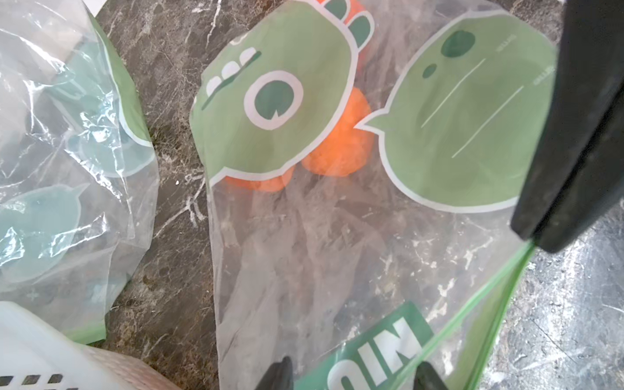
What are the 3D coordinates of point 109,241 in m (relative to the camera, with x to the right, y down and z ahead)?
(-0.179, 0.040, 0.290)

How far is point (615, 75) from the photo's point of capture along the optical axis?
0.153 feet

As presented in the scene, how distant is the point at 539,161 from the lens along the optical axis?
0.203ft

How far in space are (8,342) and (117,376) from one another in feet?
0.32

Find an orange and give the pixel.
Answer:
(344, 138)

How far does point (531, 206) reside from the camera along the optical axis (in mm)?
67

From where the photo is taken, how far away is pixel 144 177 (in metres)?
0.32

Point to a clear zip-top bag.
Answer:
[344,258]

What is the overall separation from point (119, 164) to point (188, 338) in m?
0.16

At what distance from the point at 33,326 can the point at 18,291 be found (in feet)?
0.34

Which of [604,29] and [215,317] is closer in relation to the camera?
[604,29]

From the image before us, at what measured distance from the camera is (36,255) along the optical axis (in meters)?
0.28

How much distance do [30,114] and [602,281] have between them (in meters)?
0.45

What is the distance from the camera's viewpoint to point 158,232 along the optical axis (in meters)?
0.31

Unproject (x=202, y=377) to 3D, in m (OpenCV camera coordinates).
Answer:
(-0.088, 0.140, 0.249)

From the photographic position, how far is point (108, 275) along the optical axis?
255 mm

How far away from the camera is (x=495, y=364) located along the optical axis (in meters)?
0.18

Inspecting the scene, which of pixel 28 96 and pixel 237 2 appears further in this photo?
pixel 237 2

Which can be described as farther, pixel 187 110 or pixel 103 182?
pixel 187 110
